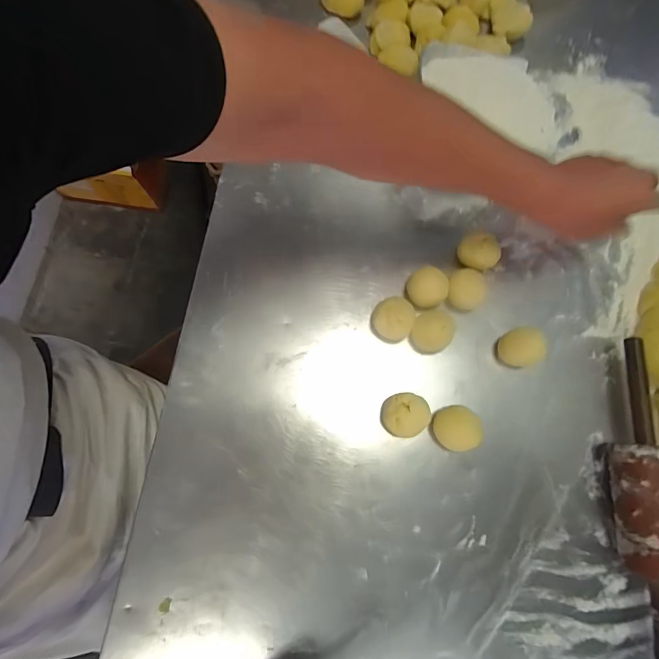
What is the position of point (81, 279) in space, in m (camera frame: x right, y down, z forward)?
(-0.884, -0.180, 1.312)

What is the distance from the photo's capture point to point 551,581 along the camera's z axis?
1.207 ft

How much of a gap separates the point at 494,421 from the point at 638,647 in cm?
23.6

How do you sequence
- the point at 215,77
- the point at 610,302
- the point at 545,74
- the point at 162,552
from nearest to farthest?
the point at 215,77 < the point at 162,552 < the point at 610,302 < the point at 545,74

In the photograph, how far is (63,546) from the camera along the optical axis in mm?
404

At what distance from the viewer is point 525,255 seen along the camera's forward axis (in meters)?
0.45

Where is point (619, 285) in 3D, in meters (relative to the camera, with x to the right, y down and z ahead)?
(0.344, -0.053, 0.436)

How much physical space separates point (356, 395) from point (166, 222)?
4.372ft

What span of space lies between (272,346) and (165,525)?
0.705 ft

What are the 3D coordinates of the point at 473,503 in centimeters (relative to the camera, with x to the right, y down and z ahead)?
(15.2, 18.4, 38.7)

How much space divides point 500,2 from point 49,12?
598mm

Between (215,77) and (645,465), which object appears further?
(645,465)

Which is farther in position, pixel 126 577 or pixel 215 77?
pixel 126 577

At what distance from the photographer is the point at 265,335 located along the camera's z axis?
431 mm

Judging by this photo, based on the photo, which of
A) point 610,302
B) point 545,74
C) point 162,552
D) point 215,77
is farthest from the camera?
point 545,74

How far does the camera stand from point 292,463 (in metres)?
0.40

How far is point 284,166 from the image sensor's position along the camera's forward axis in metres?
0.48

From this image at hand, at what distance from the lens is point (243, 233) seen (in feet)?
1.51

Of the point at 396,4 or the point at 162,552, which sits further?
the point at 396,4

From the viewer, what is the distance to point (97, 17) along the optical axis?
0.16m

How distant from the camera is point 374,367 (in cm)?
42.5

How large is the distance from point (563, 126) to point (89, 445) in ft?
2.33

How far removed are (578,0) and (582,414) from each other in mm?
592
